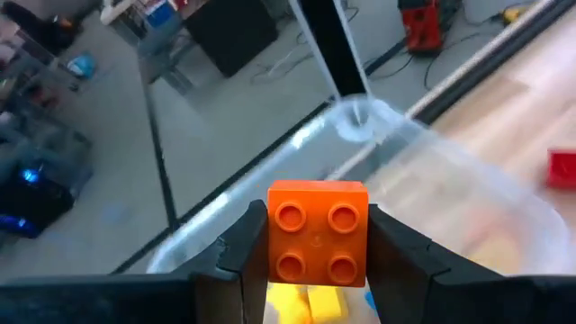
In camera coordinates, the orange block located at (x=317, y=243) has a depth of 9 centimeters.
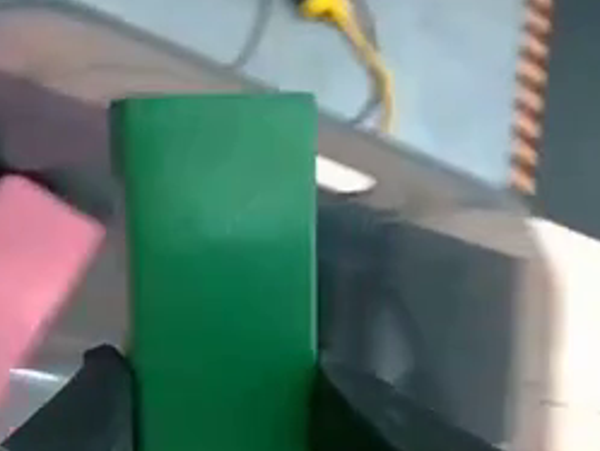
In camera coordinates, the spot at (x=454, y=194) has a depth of 20 centimeters.
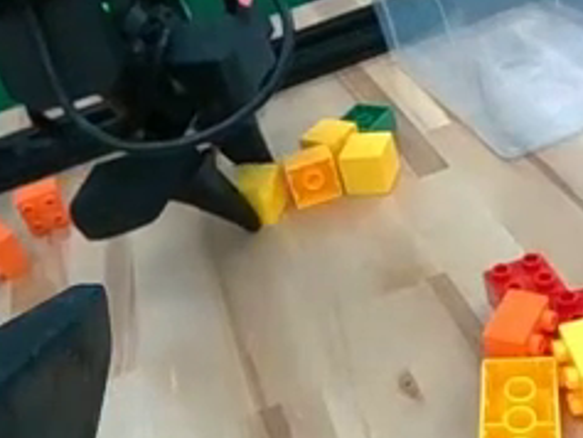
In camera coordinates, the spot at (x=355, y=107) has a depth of 58 centimeters.
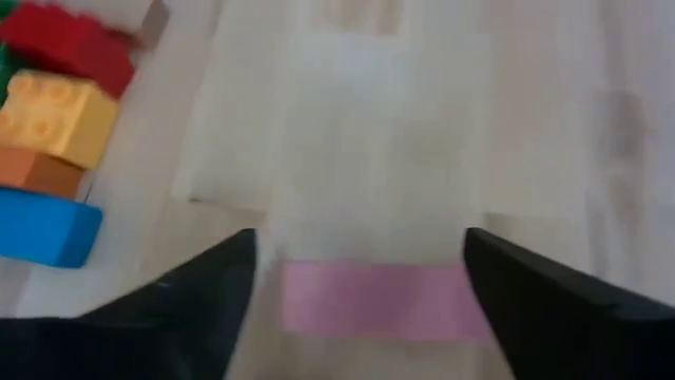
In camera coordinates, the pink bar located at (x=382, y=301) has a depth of 13 centimeters.
